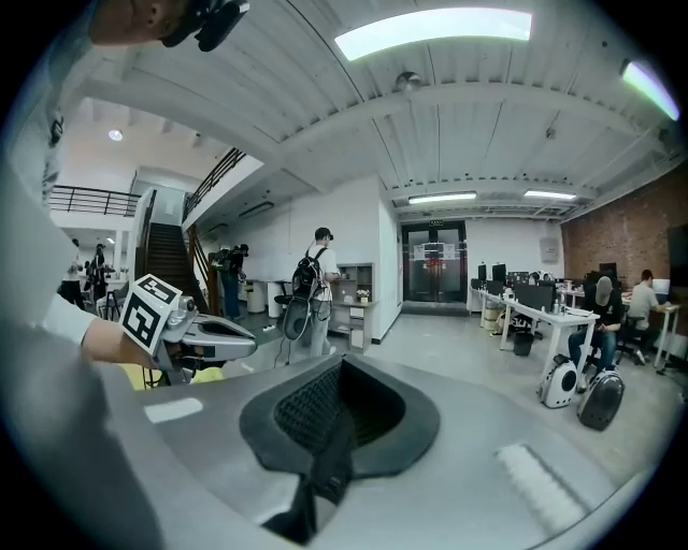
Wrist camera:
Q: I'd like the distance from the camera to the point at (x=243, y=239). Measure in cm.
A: Approx. 420.7 cm
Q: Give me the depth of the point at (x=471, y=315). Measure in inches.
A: Approx. 144.5 in
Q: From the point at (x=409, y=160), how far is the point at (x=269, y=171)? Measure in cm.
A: Approx. 210.0 cm
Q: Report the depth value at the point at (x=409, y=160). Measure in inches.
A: Approx. 82.2 in
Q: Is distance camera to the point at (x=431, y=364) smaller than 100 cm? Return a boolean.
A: False
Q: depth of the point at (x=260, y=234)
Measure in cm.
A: Approx. 383.8 cm
